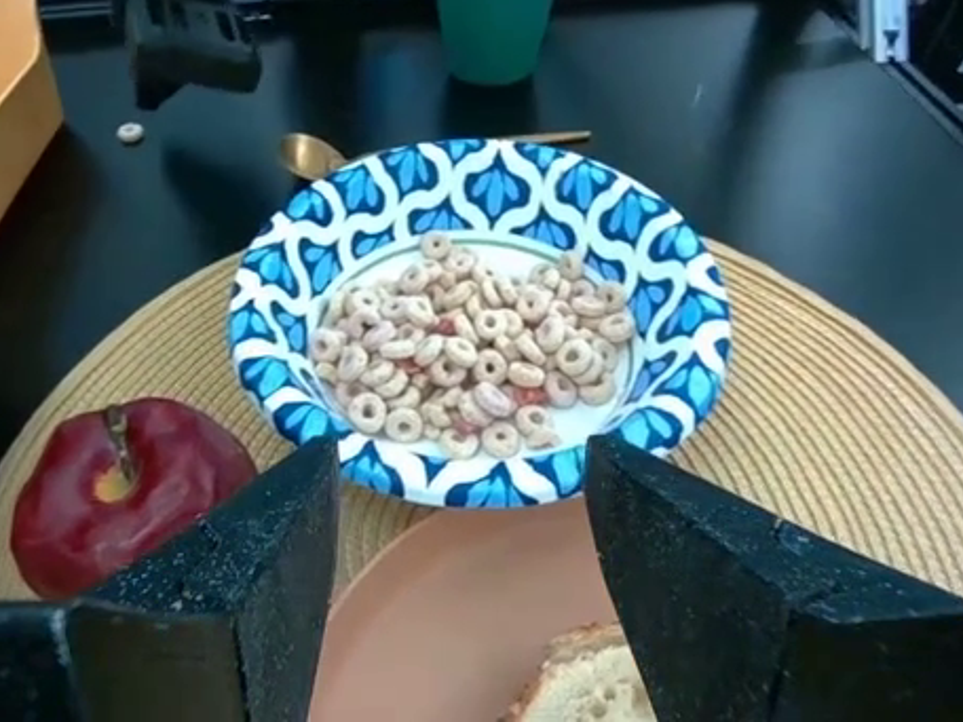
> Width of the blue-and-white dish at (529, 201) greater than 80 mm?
Yep.
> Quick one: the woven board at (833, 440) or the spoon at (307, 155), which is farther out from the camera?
The spoon.
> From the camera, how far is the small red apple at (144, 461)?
17.2 cm.
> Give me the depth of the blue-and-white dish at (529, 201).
31.2 cm.
